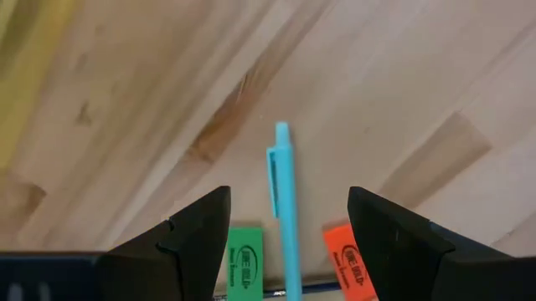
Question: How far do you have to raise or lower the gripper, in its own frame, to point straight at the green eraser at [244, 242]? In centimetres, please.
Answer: 4.8 cm down.

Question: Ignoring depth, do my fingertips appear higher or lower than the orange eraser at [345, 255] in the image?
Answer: Higher.

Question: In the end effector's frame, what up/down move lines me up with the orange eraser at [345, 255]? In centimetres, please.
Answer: 5.7 cm down.

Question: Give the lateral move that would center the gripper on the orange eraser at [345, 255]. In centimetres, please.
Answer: 3.5 cm to the right.

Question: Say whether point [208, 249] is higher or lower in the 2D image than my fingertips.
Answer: Lower.

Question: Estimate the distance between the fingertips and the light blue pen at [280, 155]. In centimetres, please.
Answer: 4.0 cm.

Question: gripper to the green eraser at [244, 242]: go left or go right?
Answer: Left.

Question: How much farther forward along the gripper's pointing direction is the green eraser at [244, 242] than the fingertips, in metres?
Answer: 0.034 m.

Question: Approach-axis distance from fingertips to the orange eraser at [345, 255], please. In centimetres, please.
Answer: 3.4 cm.

